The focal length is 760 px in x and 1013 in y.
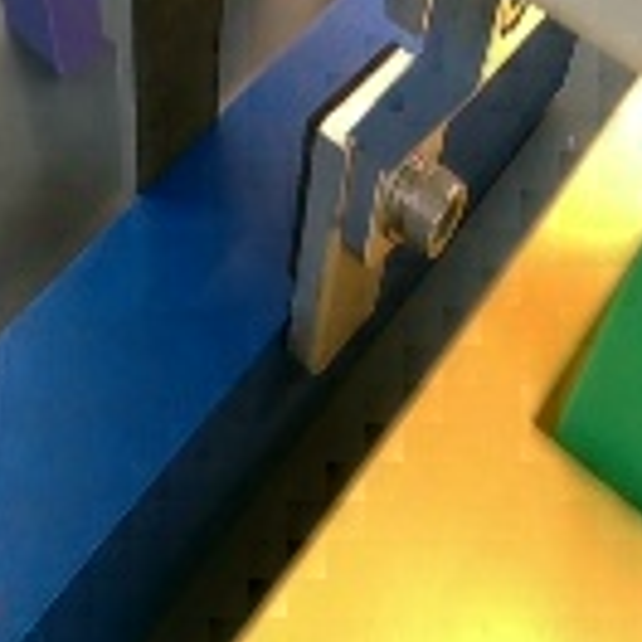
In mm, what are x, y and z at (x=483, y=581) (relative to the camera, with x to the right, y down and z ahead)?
(20, 25, 99)

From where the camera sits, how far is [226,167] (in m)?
0.152

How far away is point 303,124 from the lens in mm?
160

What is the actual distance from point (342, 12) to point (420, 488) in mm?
101

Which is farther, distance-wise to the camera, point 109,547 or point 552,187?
point 552,187

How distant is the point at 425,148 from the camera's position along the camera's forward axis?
0.111 meters

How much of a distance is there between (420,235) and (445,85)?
16mm

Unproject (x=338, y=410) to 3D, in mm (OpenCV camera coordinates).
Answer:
(3, 15, 175)

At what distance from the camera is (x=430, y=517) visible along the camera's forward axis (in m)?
0.102

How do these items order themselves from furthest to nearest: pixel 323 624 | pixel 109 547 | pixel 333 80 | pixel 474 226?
pixel 474 226 > pixel 333 80 > pixel 109 547 > pixel 323 624

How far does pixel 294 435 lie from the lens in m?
0.166

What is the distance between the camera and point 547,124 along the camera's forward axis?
0.226m

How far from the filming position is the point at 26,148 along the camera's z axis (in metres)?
0.208

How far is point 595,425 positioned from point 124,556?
72 millimetres

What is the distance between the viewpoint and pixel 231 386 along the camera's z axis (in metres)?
0.128

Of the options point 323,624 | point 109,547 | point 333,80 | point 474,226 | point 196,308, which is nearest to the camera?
point 323,624

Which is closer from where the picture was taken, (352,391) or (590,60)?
(352,391)

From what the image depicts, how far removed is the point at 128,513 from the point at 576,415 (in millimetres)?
66

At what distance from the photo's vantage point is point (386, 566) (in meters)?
0.098

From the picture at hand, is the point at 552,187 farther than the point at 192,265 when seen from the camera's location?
Yes

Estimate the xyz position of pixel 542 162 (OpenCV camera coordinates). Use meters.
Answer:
(0.058, -0.031, 0.218)

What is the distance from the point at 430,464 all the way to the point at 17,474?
64 mm
